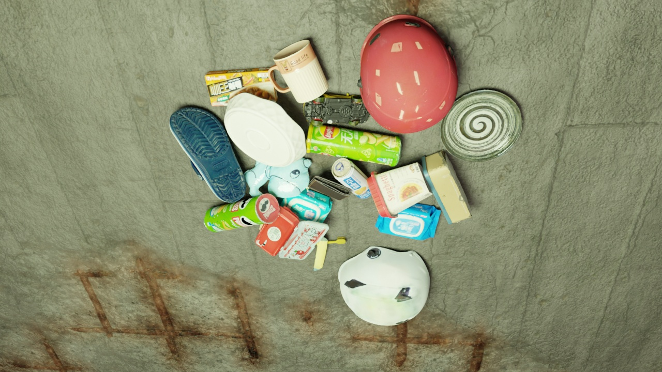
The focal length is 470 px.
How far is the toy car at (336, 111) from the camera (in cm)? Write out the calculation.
Edges: (303, 112), (369, 113)
True size ≈ 14.8 cm
Apparent size = sqrt((369 - 303)^2 + (113 - 112)^2) = 66 px
Depth = focal length * true size / apparent size = 470 * 14.8 / 66 = 105.4 cm
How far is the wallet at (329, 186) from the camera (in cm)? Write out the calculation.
Edges: (310, 180), (349, 196)
True size ≈ 10.1 cm
Apparent size = sqrt((349 - 310)^2 + (196 - 180)^2) = 42 px
Depth = focal length * true size / apparent size = 470 * 10.1 / 42 = 113.0 cm
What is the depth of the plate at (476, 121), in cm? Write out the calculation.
Edges: (441, 125), (522, 125)
True size ≈ 18.4 cm
Apparent size = 522 - 441 = 81 px
Depth = focal length * true size / apparent size = 470 * 18.4 / 81 = 106.8 cm
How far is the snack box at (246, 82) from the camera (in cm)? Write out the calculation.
Edges: (207, 89), (273, 84)
True size ≈ 14.7 cm
Apparent size = sqrt((273 - 207)^2 + (89 - 84)^2) = 66 px
Depth = focal length * true size / apparent size = 470 * 14.7 / 66 = 104.7 cm
